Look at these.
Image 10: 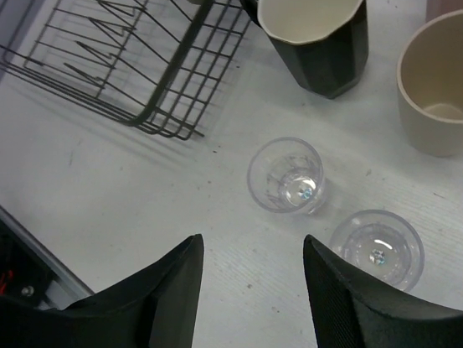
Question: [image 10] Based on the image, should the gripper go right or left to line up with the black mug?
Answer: right

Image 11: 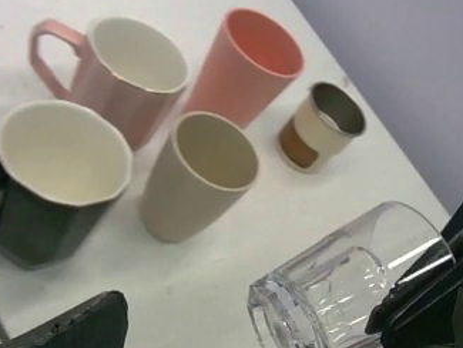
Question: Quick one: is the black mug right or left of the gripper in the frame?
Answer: left

